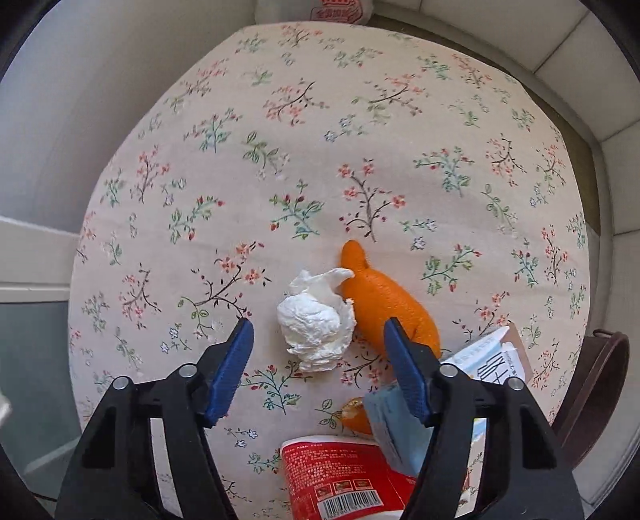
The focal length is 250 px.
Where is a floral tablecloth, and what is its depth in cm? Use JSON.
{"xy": [280, 140], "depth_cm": 17.7}
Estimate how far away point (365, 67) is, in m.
0.18
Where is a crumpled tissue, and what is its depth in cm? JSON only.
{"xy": [316, 320], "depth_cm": 14.0}
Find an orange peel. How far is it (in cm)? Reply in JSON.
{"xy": [384, 304], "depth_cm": 14.7}
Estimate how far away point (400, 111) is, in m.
0.17
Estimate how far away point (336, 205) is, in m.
0.17
